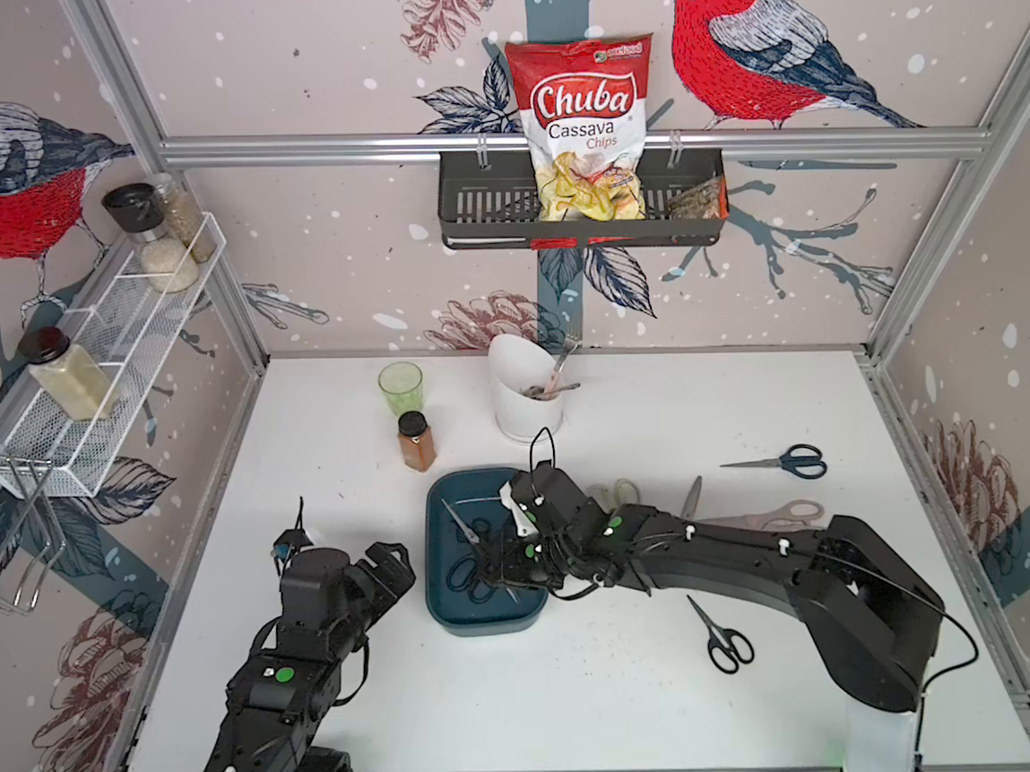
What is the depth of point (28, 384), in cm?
70.2
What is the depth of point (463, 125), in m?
0.962
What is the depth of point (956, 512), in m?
1.054
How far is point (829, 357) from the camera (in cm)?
121.7
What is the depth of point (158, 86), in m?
0.897
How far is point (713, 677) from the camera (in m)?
0.858
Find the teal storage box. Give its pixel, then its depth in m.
(459, 503), 1.006 m
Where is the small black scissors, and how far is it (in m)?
(483, 573), 0.846 m
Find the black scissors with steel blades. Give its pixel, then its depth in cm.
(693, 499), 102.4 cm
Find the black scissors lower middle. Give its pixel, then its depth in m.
(484, 576), 0.845 m
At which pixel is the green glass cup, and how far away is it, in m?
(403, 384), 1.107 m
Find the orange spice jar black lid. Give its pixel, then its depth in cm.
(419, 449), 102.8 cm
